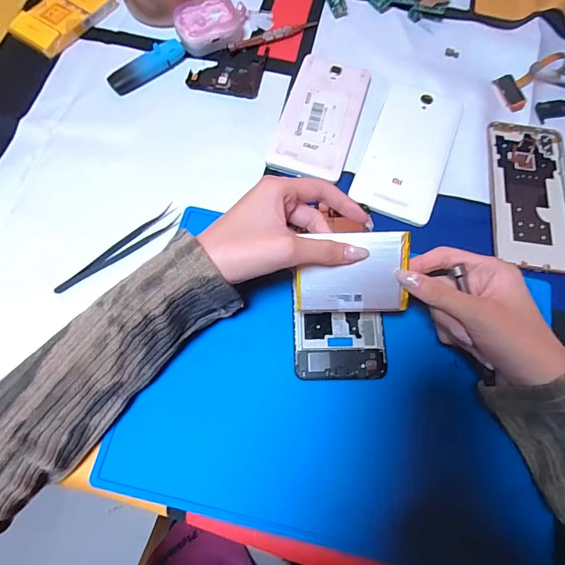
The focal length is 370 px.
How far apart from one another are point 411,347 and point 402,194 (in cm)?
13.8

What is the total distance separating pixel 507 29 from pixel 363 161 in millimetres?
243

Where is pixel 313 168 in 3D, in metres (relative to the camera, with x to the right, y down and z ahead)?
(0.028, -0.105, 0.344)

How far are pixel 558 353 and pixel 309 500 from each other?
19.7 cm

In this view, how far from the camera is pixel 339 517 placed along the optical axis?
0.273 meters

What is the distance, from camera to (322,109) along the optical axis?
1.201 feet

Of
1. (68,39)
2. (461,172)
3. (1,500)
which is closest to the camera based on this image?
(1,500)

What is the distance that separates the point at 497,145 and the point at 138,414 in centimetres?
40.1

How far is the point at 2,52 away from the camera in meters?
0.390

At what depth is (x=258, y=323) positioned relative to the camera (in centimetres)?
30.6

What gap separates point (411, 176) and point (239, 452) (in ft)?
0.920

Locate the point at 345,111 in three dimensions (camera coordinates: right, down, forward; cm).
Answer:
(6.2, -16.7, 36.7)

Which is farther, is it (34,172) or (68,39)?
(68,39)

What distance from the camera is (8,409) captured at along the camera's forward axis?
221 mm

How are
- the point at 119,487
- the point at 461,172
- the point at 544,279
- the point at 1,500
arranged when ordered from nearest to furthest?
1. the point at 1,500
2. the point at 119,487
3. the point at 544,279
4. the point at 461,172

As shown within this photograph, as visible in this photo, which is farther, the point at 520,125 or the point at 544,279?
the point at 520,125

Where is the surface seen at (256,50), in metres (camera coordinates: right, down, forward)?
(-0.027, -0.249, 0.402)

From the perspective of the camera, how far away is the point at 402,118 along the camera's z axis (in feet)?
1.207

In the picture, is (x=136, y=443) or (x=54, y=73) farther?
(x=54, y=73)

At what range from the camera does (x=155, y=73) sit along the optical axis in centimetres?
38.4

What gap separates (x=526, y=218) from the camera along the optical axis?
0.340m

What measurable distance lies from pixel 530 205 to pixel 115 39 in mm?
456

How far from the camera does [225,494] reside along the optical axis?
274mm
